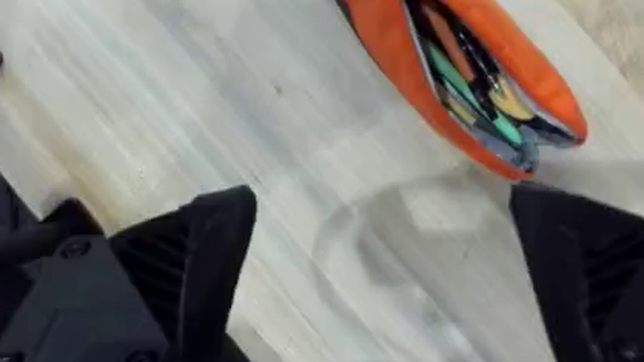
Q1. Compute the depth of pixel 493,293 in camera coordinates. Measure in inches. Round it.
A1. 17 in

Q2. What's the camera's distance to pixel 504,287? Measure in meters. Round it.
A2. 0.44 m

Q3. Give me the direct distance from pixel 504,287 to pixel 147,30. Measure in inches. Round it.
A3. 14 in

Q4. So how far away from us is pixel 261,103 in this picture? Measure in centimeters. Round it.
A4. 47 cm

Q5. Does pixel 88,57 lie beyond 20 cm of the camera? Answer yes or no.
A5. Yes

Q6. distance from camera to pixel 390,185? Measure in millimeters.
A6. 451 mm

